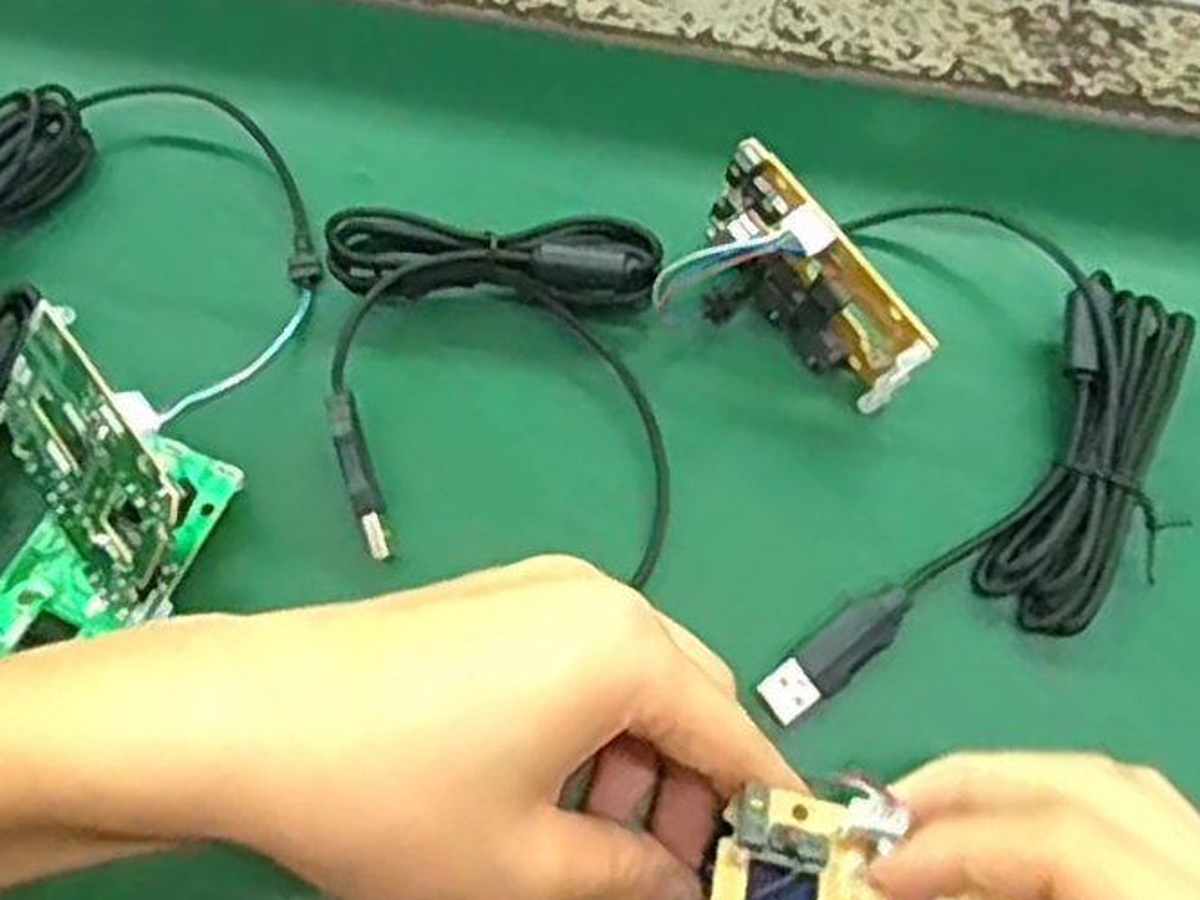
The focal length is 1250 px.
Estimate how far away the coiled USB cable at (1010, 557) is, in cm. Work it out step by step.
Opposite edges: (850, 221), (846, 685)
Actual size ~ 12.8 cm
Size in pixels = sqrt((850 - 846)**2 + (685 - 221)**2) = 464 px
Distance from the camera = focal length * actual size / size in pixels = 1250 * 12.8 / 464 = 34.5 cm
